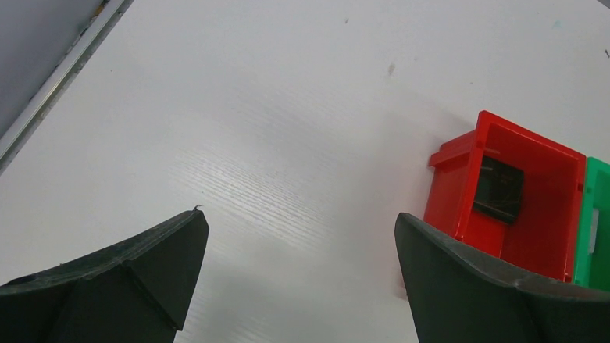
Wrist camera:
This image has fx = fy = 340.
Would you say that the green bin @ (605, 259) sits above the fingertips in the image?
No.
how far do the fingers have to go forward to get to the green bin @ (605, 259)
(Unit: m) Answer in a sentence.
Measured along the approach axis, the fingertips are short of the green bin by 0.092 m.
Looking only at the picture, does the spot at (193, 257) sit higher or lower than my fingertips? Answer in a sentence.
In the picture, the spot at (193, 257) appears lower than the fingertips.
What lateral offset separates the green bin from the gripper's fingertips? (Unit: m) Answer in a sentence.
Laterally, the green bin lies away from the gripper tips by 0.338 m right.
